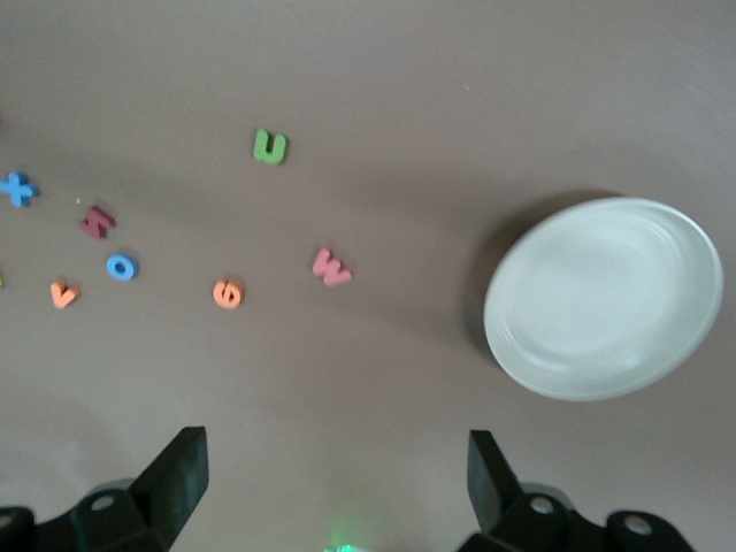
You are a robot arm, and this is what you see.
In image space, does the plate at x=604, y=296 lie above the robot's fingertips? yes
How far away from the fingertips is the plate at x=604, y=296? 13.0 inches
